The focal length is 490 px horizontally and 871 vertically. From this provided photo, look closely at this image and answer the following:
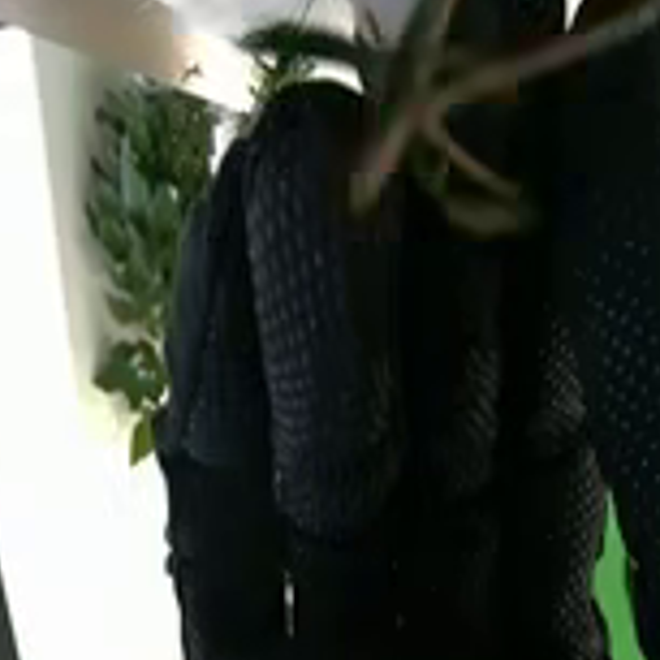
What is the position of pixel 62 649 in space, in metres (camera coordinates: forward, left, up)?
(2.739, 1.434, -0.973)

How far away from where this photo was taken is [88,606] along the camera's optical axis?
2704mm

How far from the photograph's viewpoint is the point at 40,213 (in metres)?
2.58

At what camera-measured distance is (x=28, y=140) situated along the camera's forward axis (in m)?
2.57

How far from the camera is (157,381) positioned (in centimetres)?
286.8

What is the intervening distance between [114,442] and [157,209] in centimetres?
76.1

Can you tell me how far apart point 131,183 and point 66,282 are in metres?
0.43

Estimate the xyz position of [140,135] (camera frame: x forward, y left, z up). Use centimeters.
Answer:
(280.4, 101.9, 58.9)

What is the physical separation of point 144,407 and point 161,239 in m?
0.55

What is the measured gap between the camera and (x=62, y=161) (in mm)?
2680

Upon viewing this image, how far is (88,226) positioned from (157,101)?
528 millimetres

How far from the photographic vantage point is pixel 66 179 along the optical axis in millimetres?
2688

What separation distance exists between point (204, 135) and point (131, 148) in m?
0.38

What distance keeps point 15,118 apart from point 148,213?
626mm

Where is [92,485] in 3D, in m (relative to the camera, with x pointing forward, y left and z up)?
(2.692, 1.241, -0.465)

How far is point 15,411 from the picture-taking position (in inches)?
104.39

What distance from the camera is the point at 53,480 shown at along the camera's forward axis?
2.66 metres

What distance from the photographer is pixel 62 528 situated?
268.0cm
